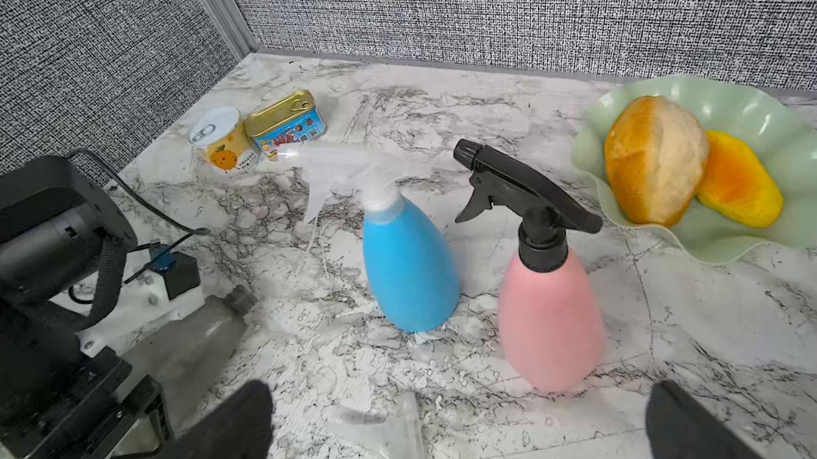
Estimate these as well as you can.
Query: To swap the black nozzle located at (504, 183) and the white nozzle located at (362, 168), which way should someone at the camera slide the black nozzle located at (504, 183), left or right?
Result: left
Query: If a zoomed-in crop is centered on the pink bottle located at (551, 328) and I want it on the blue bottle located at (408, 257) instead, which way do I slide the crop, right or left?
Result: left
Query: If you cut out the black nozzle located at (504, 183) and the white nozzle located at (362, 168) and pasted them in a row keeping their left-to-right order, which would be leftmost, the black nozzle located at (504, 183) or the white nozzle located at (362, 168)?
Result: the white nozzle
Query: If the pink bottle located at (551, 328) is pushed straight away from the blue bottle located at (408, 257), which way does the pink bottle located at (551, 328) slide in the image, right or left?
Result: right
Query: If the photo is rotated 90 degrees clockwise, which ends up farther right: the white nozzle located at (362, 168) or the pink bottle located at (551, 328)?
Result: the white nozzle
